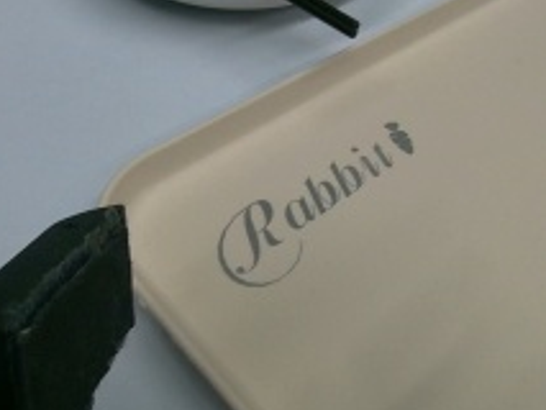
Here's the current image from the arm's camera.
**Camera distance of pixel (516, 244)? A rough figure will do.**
It's about 202mm away.

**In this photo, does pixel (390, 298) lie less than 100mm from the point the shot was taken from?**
No.

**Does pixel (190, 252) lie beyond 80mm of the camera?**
Yes.

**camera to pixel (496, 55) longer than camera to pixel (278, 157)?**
Yes.

